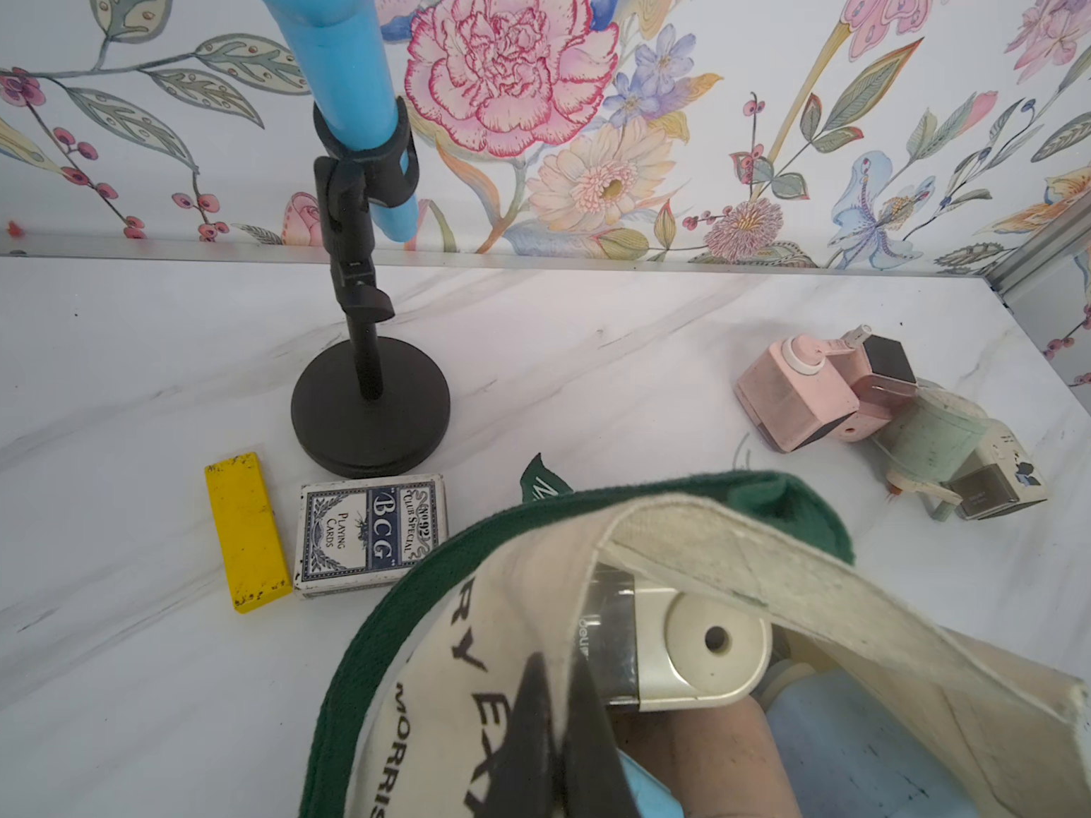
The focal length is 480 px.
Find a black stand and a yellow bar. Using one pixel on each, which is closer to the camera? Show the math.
Black stand: at (371, 392), depth ≈ 33.7 cm
Yellow bar: at (239, 501), depth ≈ 30.0 cm
Compare the depths: 30.0 < 33.7
Closer to the camera: yellow bar
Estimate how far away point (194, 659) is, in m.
0.266
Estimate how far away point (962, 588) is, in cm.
40.3
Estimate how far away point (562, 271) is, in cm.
47.1
